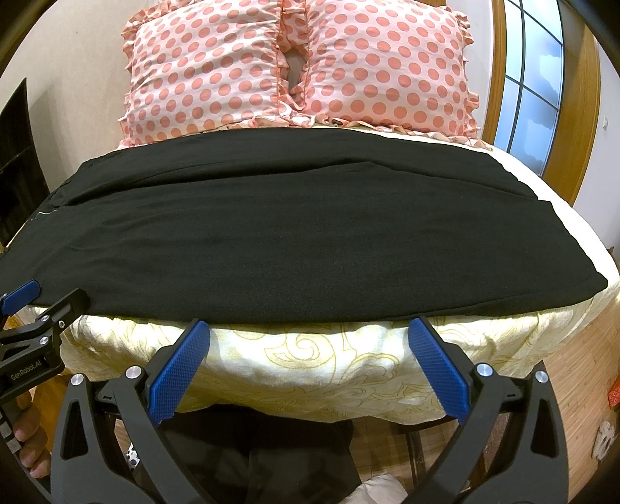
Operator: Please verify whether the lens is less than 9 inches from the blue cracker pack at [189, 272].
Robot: not in the image
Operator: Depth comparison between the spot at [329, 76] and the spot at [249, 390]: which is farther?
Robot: spot at [329, 76]
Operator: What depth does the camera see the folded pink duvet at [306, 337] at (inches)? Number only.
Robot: not in this picture
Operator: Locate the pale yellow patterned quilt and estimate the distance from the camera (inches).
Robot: [310, 365], 4.0 inches
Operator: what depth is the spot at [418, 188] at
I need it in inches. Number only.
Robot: 7.8
